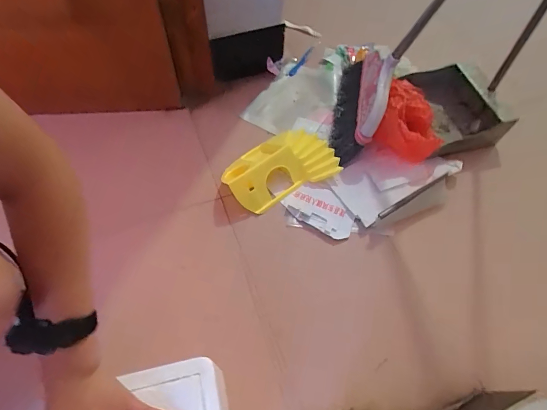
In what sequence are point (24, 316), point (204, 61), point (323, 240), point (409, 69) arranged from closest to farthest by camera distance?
point (24, 316) < point (323, 240) < point (204, 61) < point (409, 69)

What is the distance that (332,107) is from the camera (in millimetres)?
827

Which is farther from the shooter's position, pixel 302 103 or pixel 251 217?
pixel 302 103

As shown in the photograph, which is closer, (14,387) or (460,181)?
(14,387)

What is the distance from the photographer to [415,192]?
69.9 cm

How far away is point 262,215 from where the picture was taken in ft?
2.256

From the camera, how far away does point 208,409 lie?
0.387 m

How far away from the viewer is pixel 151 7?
675mm

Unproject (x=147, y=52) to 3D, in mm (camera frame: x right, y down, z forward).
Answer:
(-275, -334, 739)

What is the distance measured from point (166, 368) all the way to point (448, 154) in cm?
75.3

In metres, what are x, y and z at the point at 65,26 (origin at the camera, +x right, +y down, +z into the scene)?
(-0.425, -0.365, 0.688)

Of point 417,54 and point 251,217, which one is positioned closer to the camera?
point 251,217

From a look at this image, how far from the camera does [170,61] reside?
0.762 meters

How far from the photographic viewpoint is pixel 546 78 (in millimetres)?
755

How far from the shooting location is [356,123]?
71.5 cm

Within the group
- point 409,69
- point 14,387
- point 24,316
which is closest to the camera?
point 24,316

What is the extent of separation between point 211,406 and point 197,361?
51 millimetres

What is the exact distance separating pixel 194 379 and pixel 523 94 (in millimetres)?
907

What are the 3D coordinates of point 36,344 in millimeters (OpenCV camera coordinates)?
(-237, 140, 337)

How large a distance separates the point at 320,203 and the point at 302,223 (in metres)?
0.061

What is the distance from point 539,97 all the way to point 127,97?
3.186 feet

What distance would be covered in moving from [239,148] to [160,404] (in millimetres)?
613

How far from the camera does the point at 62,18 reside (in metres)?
0.673
